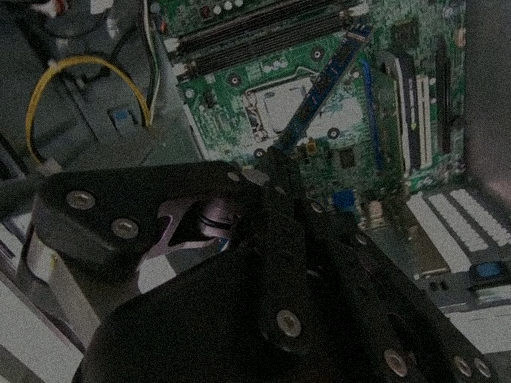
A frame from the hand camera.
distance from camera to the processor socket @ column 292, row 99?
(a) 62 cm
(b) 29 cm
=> (b) 29 cm
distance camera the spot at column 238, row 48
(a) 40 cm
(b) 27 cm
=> (b) 27 cm
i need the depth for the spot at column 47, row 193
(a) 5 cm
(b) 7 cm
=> (b) 7 cm
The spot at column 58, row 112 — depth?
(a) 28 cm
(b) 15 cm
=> (a) 28 cm
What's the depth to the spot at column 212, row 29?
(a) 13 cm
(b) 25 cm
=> (b) 25 cm
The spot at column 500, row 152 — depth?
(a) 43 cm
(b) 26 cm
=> (b) 26 cm
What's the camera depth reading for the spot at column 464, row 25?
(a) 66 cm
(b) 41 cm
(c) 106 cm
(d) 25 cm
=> (d) 25 cm
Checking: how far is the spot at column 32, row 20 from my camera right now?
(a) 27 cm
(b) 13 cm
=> (a) 27 cm
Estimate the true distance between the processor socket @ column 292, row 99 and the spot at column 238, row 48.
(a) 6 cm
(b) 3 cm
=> (a) 6 cm
